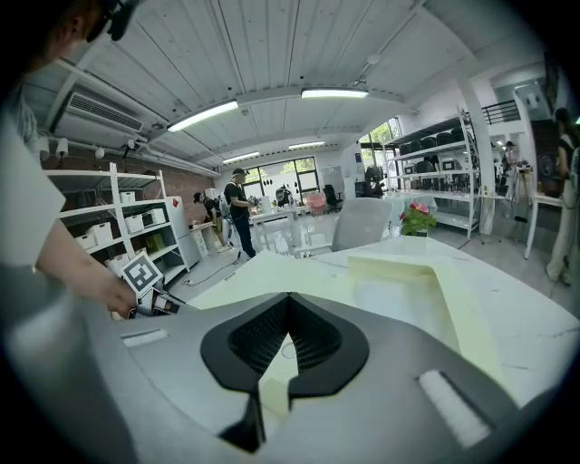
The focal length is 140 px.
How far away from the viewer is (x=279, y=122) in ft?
9.93

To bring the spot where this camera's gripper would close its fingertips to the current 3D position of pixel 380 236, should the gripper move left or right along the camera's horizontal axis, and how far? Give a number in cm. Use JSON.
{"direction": "right", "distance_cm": 34.8}

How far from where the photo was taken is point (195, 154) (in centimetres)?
347.2

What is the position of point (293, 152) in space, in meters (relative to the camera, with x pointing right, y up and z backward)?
(0.075, 2.597, -4.602)

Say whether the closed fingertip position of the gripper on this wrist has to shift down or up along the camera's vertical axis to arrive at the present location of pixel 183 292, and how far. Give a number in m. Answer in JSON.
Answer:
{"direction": "down", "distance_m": 0.976}

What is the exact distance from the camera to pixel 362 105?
2.44 metres

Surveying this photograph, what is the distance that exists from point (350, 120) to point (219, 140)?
3.73 m

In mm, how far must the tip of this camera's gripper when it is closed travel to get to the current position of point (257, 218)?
1730

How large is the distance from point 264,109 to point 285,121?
0.84 m

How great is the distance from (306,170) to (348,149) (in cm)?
190.3

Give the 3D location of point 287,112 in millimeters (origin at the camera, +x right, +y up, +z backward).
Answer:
(-77, 2570, -2629)

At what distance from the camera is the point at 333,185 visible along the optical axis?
5.02m

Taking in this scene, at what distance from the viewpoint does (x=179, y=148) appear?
2.75m

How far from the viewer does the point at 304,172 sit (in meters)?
4.78

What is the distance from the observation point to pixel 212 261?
2620mm

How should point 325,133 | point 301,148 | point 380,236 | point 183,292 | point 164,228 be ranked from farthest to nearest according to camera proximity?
point 301,148 → point 325,133 → point 164,228 → point 183,292 → point 380,236

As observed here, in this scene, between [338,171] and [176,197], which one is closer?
[176,197]

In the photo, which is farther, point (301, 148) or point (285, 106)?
point (301, 148)

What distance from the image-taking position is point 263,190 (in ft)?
15.89

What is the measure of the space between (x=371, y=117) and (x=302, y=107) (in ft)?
7.17

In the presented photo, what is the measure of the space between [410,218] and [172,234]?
3102 millimetres

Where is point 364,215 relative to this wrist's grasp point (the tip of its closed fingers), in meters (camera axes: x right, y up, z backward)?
(0.366, 0.099, -0.512)

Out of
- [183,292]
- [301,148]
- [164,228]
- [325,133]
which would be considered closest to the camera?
[183,292]

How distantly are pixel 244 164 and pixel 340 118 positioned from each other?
3489 millimetres

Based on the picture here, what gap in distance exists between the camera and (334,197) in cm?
516.6

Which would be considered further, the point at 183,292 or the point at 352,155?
the point at 352,155

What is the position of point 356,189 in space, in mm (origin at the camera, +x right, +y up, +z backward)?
(2714, 1445, -5268)
